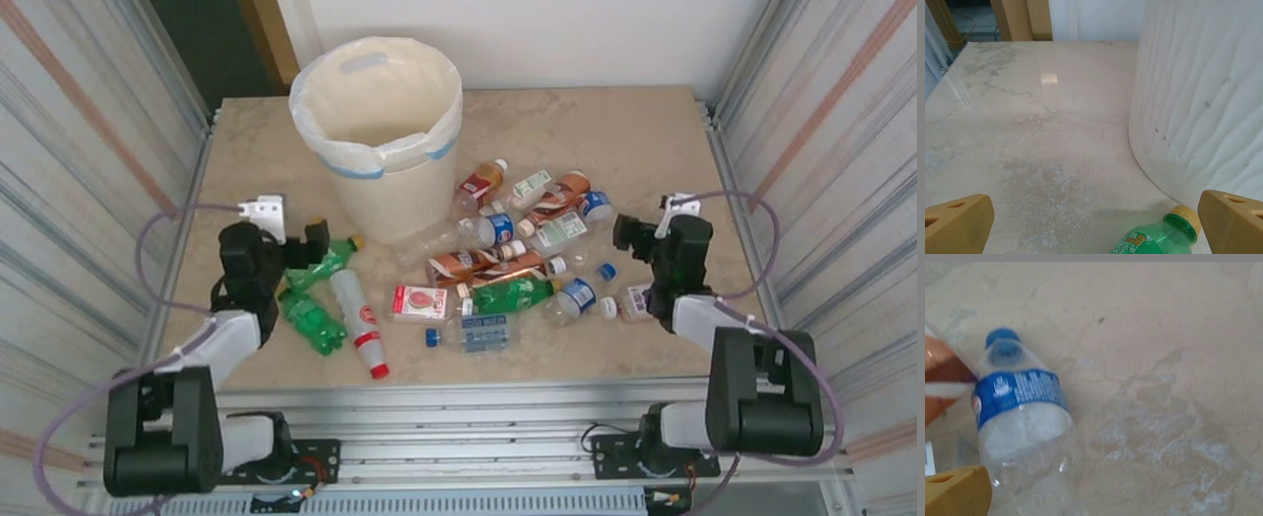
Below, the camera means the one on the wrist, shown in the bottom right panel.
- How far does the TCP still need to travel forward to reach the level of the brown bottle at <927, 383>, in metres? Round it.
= 0.08
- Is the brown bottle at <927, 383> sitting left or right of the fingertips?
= left
